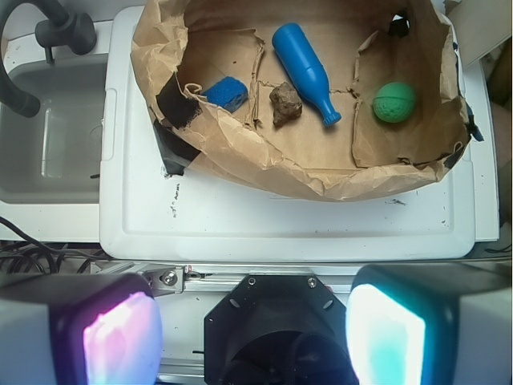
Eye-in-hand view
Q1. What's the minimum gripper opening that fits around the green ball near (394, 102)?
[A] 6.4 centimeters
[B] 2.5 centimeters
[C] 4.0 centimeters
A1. [C] 4.0 centimeters

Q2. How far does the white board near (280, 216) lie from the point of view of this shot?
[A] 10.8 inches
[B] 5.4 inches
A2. [A] 10.8 inches

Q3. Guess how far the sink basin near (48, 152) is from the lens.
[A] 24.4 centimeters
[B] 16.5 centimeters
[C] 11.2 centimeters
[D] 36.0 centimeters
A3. [D] 36.0 centimeters

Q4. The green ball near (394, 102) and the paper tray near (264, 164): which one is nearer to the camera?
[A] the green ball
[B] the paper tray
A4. [B] the paper tray

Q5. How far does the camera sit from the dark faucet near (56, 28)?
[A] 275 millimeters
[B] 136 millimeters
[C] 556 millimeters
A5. [A] 275 millimeters

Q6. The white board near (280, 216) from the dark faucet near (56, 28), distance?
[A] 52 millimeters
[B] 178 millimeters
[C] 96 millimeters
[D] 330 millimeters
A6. [D] 330 millimeters

